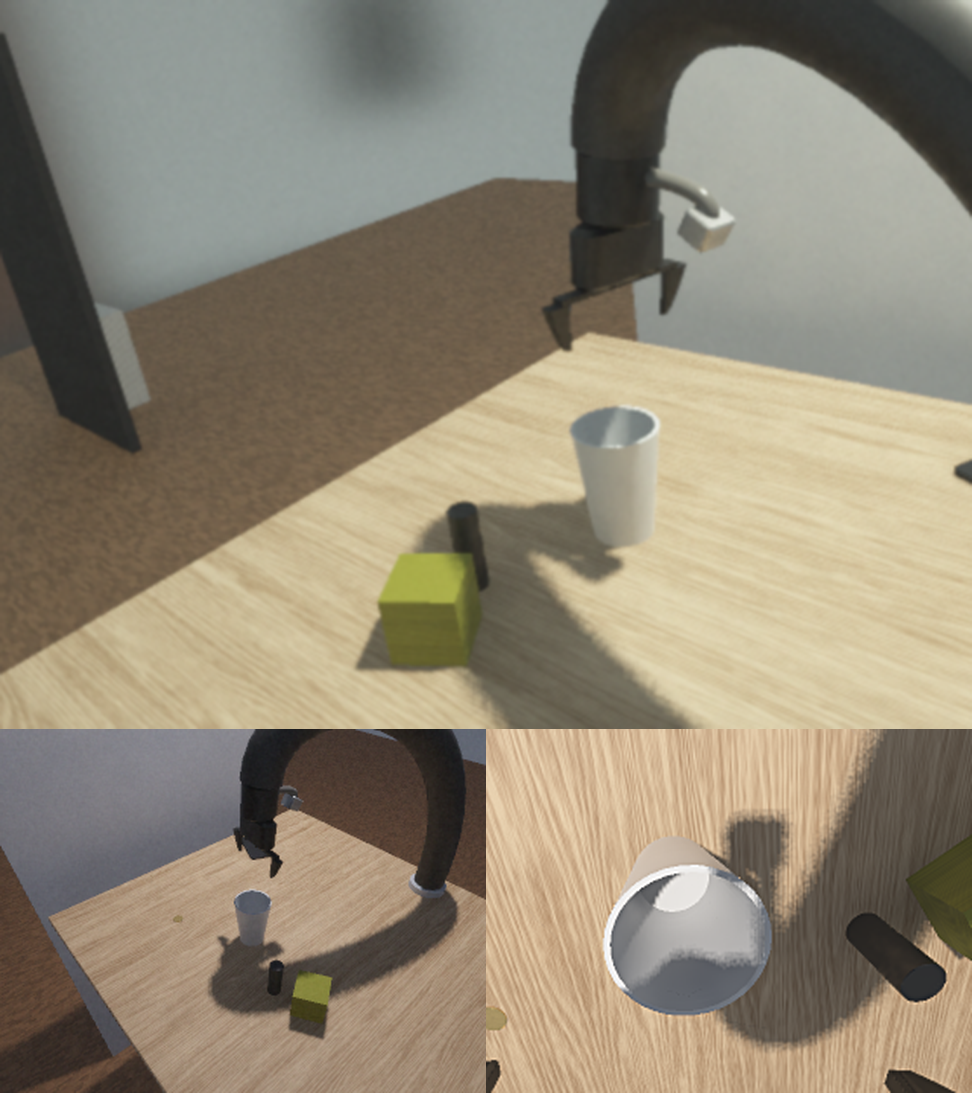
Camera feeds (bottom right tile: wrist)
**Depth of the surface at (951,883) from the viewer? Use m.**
0.299 m

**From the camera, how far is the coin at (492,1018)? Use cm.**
30.4 cm

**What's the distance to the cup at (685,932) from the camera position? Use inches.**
10.8 in

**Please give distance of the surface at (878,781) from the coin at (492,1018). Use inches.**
12.9 in

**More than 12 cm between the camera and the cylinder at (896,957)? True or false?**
true

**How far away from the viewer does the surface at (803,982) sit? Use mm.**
349 mm

